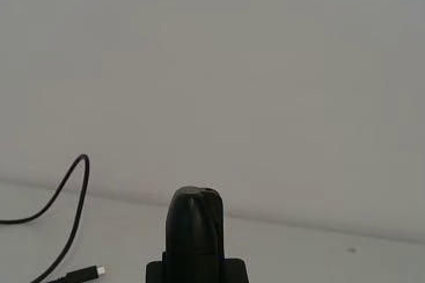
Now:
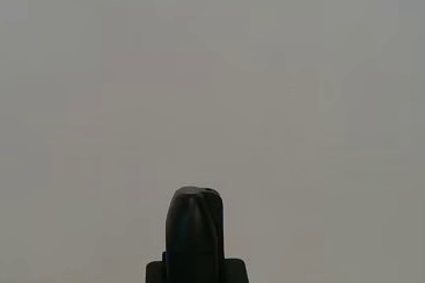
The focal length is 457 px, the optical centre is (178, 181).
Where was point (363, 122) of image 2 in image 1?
out of view
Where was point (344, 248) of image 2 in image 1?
[316, 133]
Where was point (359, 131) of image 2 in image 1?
[345, 4]
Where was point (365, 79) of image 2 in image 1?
out of view
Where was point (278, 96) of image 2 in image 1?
out of view
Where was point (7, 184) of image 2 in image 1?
out of view
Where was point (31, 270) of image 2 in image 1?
out of view
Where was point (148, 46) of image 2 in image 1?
out of view
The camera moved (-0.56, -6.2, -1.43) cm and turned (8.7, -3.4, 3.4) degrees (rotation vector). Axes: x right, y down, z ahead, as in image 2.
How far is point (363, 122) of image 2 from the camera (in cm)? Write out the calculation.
Match in image 1: out of view, so can't triangulate
Depth by eye ≈ 45.3 cm
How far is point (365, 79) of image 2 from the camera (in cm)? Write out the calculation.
Match in image 1: out of view, so can't triangulate
Depth by eye ≈ 43.9 cm
